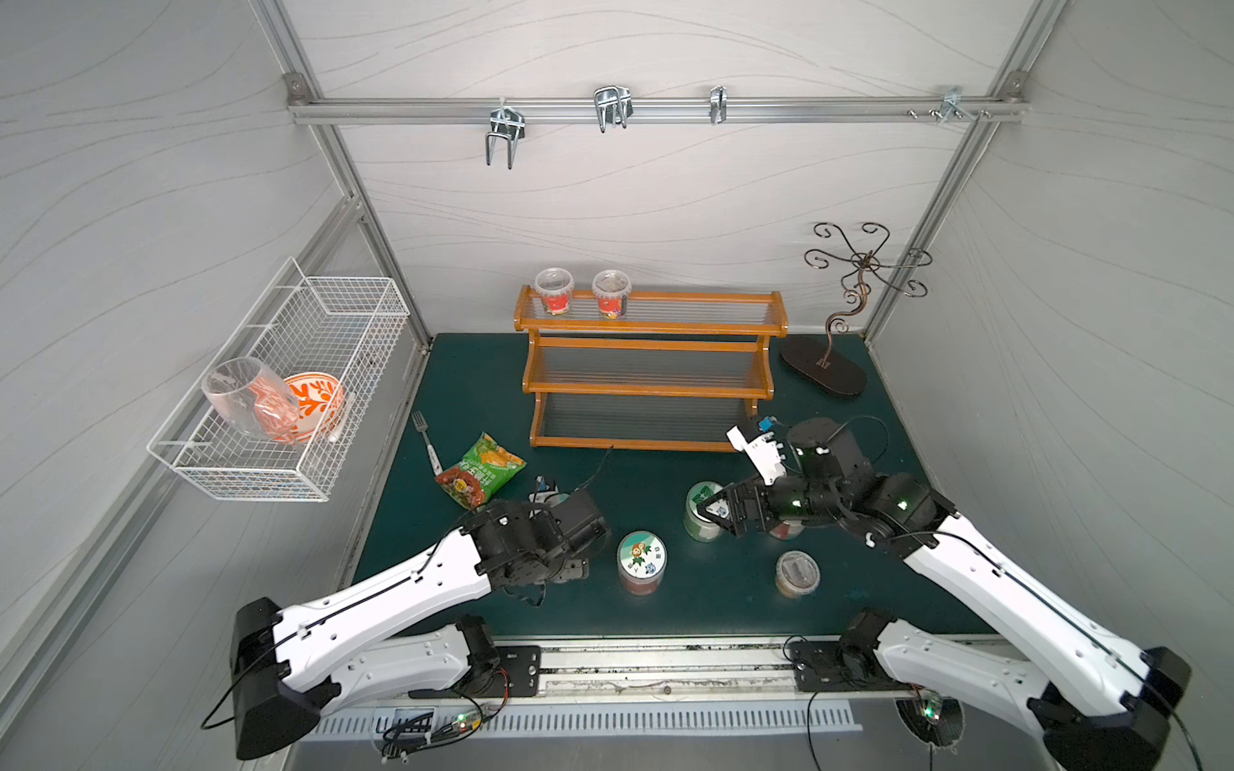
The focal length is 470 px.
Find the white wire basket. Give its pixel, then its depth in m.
(279, 412), 0.564 m
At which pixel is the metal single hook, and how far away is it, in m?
(718, 108), 0.804 m
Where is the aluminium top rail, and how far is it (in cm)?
(299, 110), 79.9 cm
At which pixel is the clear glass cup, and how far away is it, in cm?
(240, 389), 48.3 cm
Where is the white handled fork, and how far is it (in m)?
(421, 423), 1.064 m
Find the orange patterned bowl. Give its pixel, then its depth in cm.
(320, 398), 69.0 cm
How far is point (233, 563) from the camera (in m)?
0.66
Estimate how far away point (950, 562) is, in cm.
46.0
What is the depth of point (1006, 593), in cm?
44.1
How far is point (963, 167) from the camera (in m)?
0.91
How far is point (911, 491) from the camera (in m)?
0.50
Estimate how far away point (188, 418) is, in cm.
58.5
